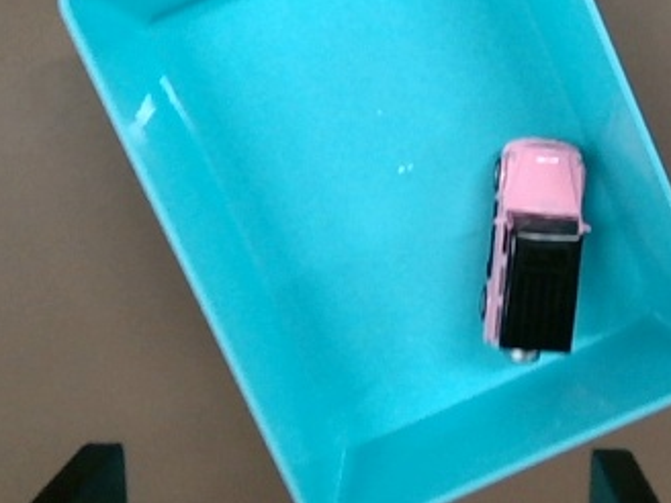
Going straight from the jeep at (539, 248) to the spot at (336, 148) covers fourteen centimetres.
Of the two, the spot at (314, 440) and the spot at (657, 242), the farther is the spot at (314, 440).
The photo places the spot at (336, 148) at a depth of fifty centimetres.
